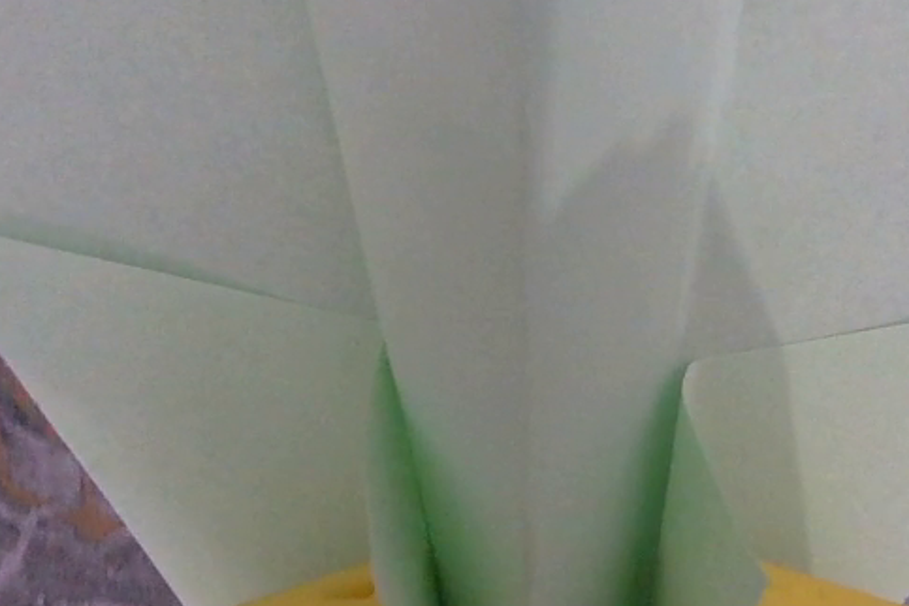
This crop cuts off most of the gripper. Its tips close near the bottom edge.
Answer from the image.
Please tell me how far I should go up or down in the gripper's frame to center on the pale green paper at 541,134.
Up by 55 mm.
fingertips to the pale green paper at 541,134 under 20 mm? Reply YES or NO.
NO.
